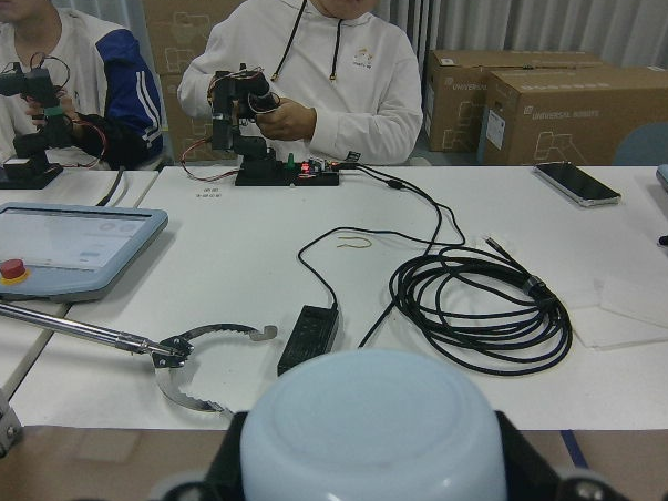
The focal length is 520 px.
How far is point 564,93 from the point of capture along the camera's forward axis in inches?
91.21

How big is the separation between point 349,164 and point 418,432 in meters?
0.929

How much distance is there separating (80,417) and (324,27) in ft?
3.470

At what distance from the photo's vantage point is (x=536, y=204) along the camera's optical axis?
90.8cm

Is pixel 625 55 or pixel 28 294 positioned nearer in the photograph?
pixel 28 294

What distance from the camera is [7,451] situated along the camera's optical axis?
0.402 metres

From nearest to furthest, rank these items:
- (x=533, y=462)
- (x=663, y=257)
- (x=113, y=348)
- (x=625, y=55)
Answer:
(x=533, y=462)
(x=113, y=348)
(x=663, y=257)
(x=625, y=55)

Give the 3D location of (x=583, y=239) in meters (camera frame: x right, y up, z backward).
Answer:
(0.391, 0.017, -0.811)

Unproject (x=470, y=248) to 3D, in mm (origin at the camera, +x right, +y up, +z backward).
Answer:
(199, 2, -756)

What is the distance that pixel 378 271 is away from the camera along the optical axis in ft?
2.443

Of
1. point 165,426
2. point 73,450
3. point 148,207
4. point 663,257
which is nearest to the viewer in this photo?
point 73,450

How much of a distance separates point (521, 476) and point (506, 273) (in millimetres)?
627

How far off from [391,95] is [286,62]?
27.5cm

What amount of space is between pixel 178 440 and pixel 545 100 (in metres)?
2.342

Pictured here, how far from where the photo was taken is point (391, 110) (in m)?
1.302

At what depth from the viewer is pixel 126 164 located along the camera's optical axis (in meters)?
1.242

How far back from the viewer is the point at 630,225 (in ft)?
2.775

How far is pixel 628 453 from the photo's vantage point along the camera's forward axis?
409mm

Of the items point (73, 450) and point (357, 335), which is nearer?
point (73, 450)

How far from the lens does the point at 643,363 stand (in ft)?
1.944

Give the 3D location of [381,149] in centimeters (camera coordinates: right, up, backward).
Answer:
(11.7, 25.0, -127.2)

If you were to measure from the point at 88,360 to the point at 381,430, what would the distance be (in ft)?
1.878

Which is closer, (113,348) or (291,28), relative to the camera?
(113,348)
